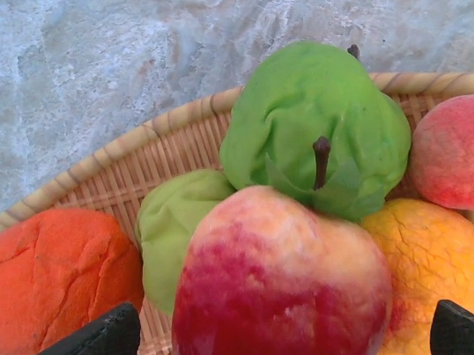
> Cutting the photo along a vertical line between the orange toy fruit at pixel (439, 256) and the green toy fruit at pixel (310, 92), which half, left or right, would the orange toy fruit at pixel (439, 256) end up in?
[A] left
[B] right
B
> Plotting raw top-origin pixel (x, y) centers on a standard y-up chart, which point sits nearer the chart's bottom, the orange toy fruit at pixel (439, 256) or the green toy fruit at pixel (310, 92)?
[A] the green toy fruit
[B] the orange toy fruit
A
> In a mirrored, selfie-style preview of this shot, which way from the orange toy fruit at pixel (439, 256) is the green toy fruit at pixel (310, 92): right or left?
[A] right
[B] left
A
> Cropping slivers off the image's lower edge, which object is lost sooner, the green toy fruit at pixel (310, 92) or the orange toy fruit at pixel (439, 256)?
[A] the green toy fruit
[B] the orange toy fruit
B
